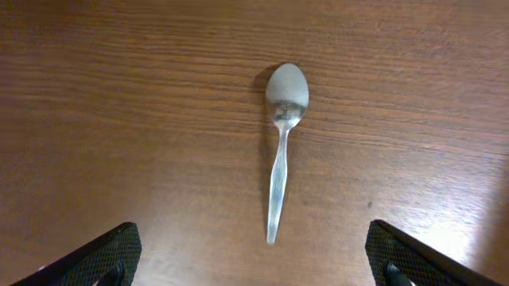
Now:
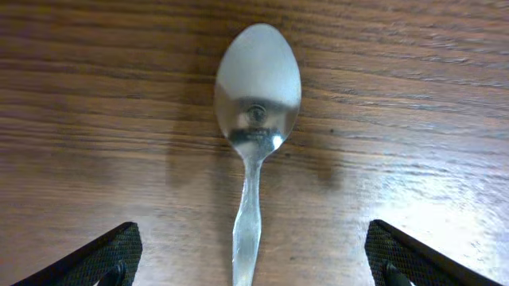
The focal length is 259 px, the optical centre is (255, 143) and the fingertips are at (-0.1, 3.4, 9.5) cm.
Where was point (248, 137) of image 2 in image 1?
[281, 119]
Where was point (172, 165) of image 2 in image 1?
[235, 139]
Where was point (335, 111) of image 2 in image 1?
[327, 108]
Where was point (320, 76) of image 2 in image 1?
[319, 89]
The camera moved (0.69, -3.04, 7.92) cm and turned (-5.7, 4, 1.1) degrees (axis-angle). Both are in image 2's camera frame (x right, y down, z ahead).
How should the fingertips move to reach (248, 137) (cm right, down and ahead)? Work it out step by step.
Match in image 1: (281, 119)
Lens distortion: small
Corrected for the turn = (281, 119) rotated by (5.7, -4, -1.1) degrees = (262, 93)
Parallax in y = 93 - 137 = -44 px
Pixels from centre = 93 - 143 = -50 px
Depth = (focal length · move down - pixels from centre · move ahead) / parallax = (259 · (-3.04) - (-50) · 7.92) / (-44) = (-787.36 - (-396)) / (-44) = -391.36 / (-44) = 8.9 cm
Right of the camera = (x - centre x) · depth / focal length = (248 - 255) · 8.9 / 259 = -0.2 cm
Down from the camera = (y - centre y) · depth / focal length = (137 - 143) · 8.9 / 259 = -0.2 cm
Offset = (right, down, depth) - fingertips = (-0.2, -0.2, 8.9) - (-0.1, 3.4, 9.5) = (-0.1, -3.6, -0.6) cm
Between the fingers? no
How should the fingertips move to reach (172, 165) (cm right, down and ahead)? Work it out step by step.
Match in image 1: (235, 139)
Lens distortion: small
Corrected for the turn = (235, 139) rotated by (5.7, -4, -1.1) degrees = (216, 114)
Parallax in y = 114 - 165 = -51 px
Pixels from centre = 114 - 143 = -29 px
Depth = (focal length · move down - pixels from centre · move ahead) / parallax = (259 · (-3.04) - (-29) · 7.92) / (-51) = (-787.36 - (-229.68)) / (-51) = -557.68 / (-51) = 10.9 cm
Right of the camera = (x - centre x) · depth / focal length = (172 - 255) · 10.9 / 259 = -3.5 cm
Down from the camera = (y - centre y) · depth / focal length = (165 - 143) · 10.9 / 259 = 0.9 cm
Offset = (right, down, depth) - fingertips = (-3.5, 0.9, 10.9) - (-0.1, 3.4, 9.5) = (-3.4, -2.5, 1.4) cm
Between the fingers? no
